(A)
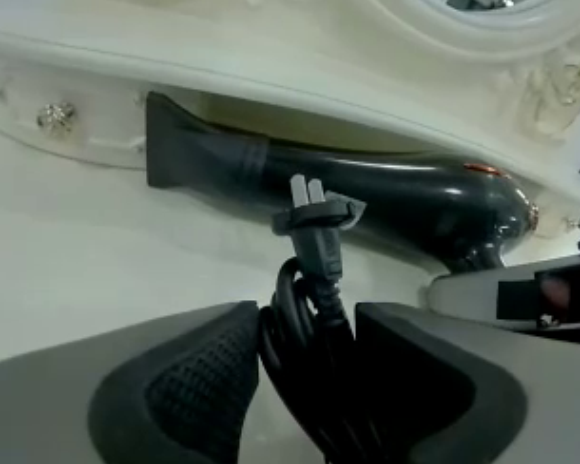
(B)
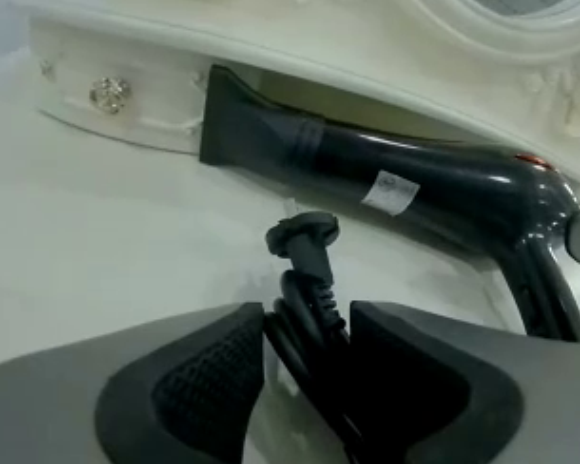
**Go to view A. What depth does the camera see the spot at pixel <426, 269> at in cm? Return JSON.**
{"estimate_cm": 23.9}

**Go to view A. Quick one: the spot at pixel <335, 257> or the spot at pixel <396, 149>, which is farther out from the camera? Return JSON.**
{"estimate": "spot at pixel <396, 149>"}

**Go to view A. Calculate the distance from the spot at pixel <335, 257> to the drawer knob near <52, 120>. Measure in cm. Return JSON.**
{"estimate_cm": 19.0}

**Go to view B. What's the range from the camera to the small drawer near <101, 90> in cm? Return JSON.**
{"estimate_cm": 14.8}

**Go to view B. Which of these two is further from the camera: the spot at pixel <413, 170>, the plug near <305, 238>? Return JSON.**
{"estimate": "spot at pixel <413, 170>"}

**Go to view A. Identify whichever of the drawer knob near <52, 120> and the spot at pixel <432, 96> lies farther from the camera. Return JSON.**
{"estimate": "spot at pixel <432, 96>"}

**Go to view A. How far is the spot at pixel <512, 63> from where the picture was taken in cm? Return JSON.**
{"estimate_cm": 24.8}

